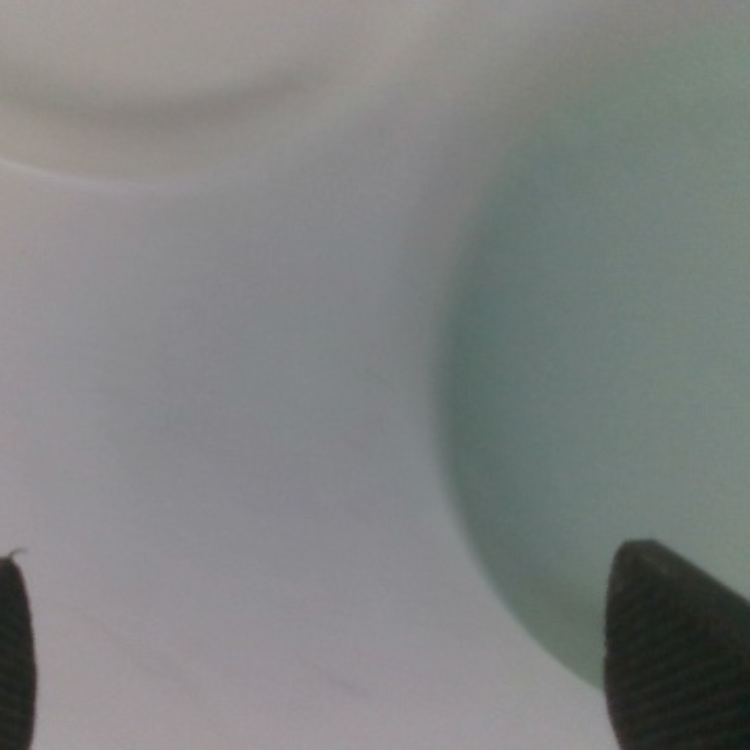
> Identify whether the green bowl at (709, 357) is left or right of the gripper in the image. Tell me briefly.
Horizontally, the green bowl at (709, 357) is offset from the gripper to the right.
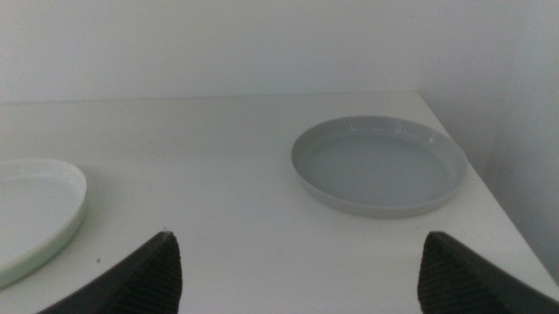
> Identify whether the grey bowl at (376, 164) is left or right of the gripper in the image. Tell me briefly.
Horizontally, the grey bowl at (376, 164) is offset from the gripper to the right.
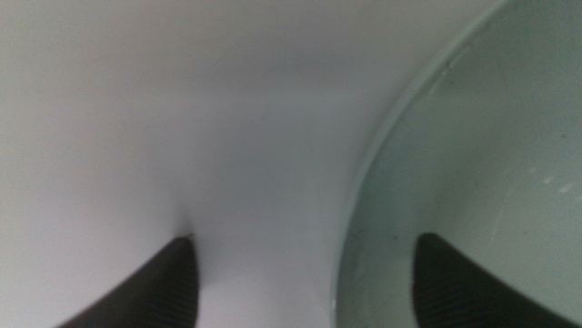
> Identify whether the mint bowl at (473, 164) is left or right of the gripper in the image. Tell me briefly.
Horizontally, the mint bowl at (473, 164) is offset from the gripper to the right.
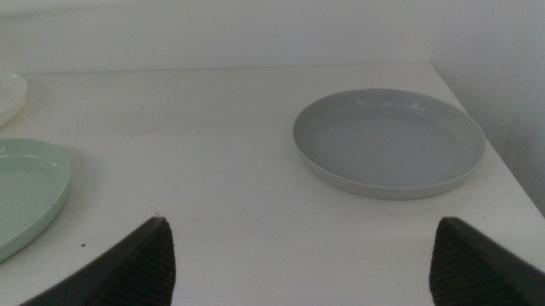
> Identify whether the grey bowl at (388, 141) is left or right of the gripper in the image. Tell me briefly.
Horizontally, the grey bowl at (388, 141) is offset from the gripper to the right.
